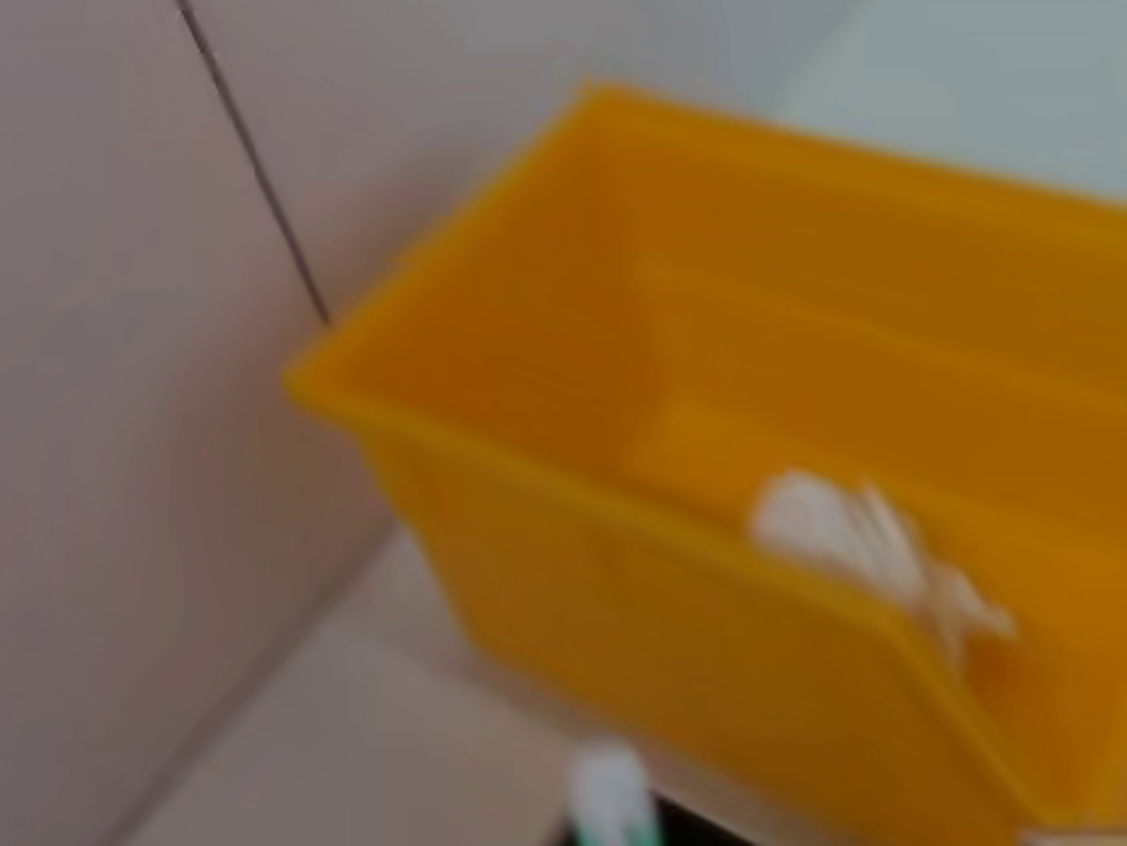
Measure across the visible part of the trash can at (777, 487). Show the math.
Actual size: about 17.1 cm
Opposite edges: (712, 771), (857, 147)
Apparent size = sqrt((857 - 712)^2 + (771 - 147)^2) = 641 px
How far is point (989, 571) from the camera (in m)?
0.466
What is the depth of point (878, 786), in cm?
37.2
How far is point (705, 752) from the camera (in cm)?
42.4
